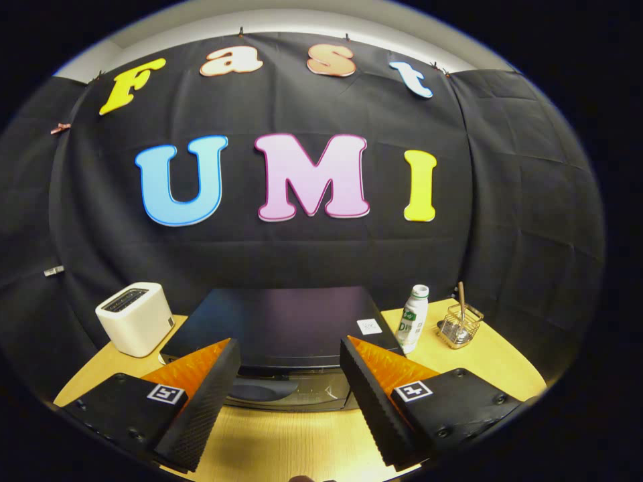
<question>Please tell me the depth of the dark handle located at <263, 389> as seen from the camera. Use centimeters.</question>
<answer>19.3 cm</answer>
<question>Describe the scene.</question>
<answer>A fisheye view shows a light wooden table against a black cloth backdrop decorated with colorful letters. A boxy black appliance sits in the middle of the table, with a white appliance on its left and a bottle and small wire basket on its right. Two dark gripper fingers with orange inner parts reach in from the bottom.</answer>
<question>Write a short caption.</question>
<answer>Colorful letters spell "Fast UMI" above a table of small appliances.</answer>
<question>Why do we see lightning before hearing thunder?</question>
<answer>Light travels much faster through air than sound does.</answer>
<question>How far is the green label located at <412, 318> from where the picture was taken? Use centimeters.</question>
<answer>43.5 cm</answer>
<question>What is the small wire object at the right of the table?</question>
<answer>It is a small wire basket with a stick-like handle poking out of it.</answer>
